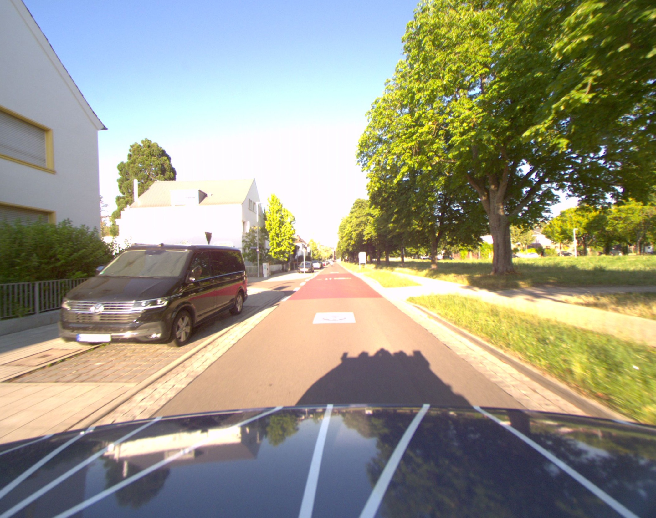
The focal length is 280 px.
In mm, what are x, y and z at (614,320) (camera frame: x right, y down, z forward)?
(6525, 1395, 6441)

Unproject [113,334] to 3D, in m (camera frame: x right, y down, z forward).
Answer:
(-3.27, 1.15, 4.35)

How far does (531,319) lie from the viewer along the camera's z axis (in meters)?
7.36

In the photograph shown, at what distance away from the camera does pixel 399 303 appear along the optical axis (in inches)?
443

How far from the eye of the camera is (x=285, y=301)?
37.9ft

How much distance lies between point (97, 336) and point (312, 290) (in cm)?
1101

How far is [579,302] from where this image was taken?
8952 mm

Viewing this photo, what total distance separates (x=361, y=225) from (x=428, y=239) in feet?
68.2

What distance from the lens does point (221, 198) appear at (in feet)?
104

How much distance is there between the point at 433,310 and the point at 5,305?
1050cm

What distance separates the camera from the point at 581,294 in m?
10.1

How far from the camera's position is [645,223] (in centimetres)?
3549

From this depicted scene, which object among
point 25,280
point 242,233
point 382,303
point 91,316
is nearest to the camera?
point 91,316

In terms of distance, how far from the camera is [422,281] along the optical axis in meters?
19.5

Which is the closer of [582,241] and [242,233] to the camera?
[242,233]

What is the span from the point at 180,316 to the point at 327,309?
18.2 feet

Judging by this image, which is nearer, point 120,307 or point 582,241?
point 120,307

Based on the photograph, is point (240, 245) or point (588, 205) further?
point (240, 245)

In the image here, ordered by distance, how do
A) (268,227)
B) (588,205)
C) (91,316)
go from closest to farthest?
(91,316), (588,205), (268,227)

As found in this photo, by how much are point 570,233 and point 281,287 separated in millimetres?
48066

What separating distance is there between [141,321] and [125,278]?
130 centimetres

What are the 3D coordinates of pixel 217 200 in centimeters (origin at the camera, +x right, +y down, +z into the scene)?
(-1219, -645, 3150)

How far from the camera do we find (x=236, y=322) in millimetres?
7897
